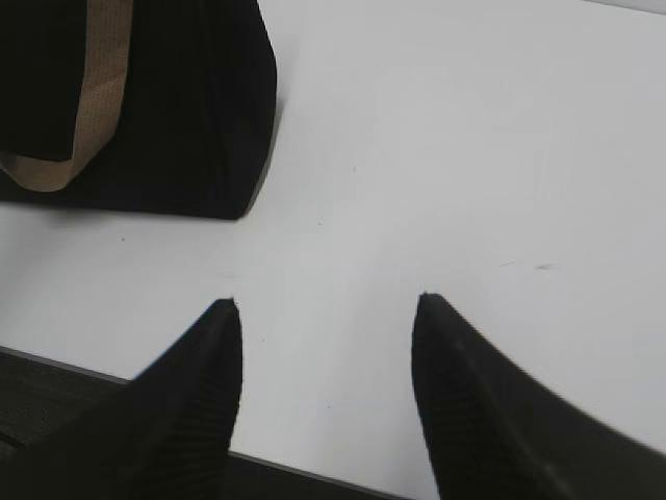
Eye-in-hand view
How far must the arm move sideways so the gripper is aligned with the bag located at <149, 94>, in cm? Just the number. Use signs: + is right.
-11.0
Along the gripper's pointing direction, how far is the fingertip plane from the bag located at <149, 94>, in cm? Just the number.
23.5
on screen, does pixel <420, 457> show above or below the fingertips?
below
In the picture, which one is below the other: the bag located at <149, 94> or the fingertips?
the fingertips
